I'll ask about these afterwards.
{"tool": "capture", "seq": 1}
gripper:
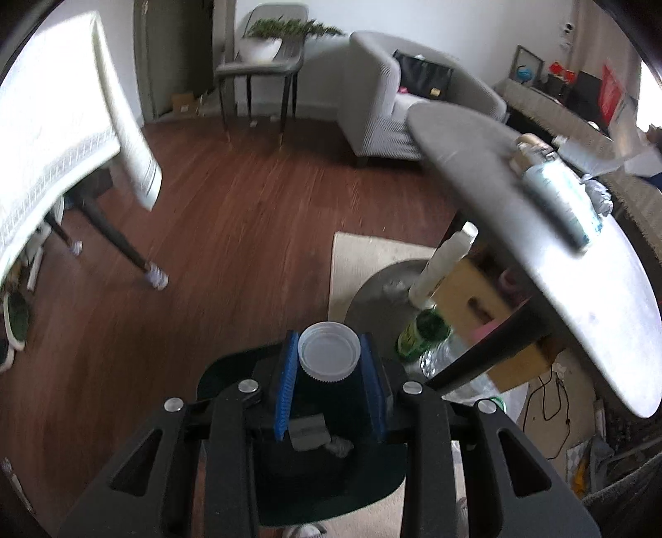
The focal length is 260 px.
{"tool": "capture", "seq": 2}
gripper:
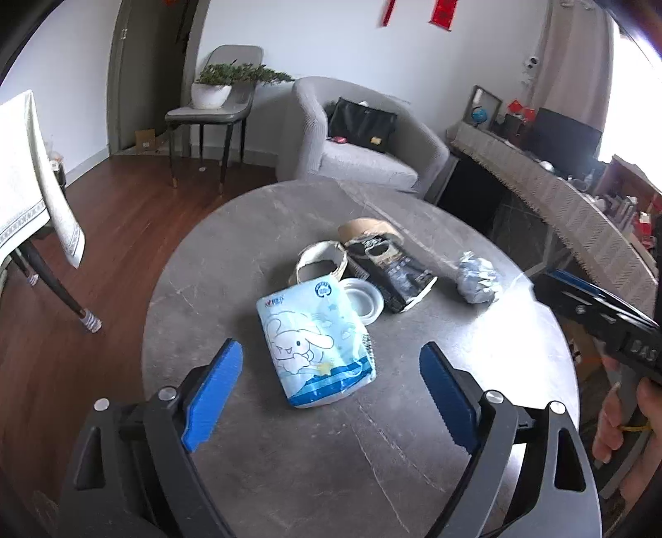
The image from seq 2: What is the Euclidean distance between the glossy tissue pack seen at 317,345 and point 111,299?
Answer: 88.9 centimetres
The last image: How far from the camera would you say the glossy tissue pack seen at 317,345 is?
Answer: 14.2 centimetres
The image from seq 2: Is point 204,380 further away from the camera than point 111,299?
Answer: no
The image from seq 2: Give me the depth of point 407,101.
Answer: 125.1 centimetres
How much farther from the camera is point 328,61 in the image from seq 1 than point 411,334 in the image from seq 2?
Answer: 92.8 centimetres
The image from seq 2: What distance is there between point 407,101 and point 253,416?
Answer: 169.3 centimetres
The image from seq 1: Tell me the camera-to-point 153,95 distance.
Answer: 129.0 centimetres
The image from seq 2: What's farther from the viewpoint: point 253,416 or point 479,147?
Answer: point 479,147
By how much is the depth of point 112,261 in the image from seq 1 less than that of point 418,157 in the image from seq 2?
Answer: 41.5 centimetres
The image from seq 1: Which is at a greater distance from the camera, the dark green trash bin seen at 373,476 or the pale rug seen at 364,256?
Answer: the pale rug
